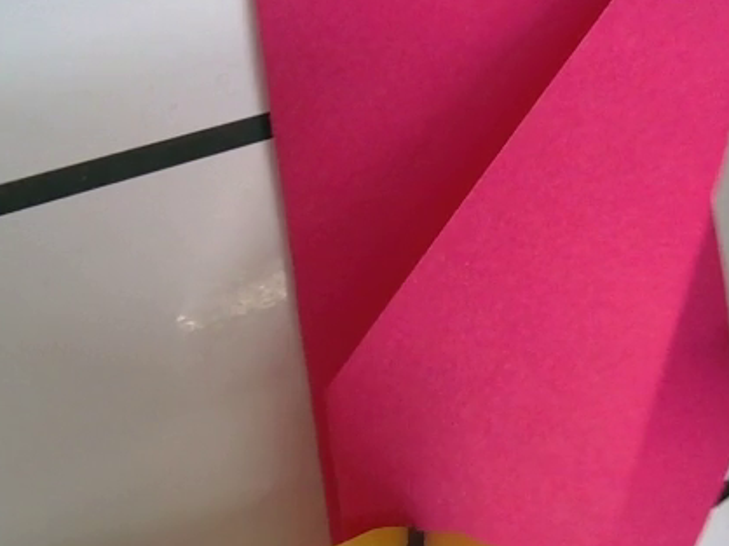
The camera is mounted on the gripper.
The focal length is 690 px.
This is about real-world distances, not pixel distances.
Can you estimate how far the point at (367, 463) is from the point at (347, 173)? about 0.046 metres
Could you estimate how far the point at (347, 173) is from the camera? about 0.112 metres
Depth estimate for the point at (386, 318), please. about 0.097 metres
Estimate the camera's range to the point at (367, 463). about 0.094 metres
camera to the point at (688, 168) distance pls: about 0.106 metres
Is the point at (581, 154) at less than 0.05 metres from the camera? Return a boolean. false
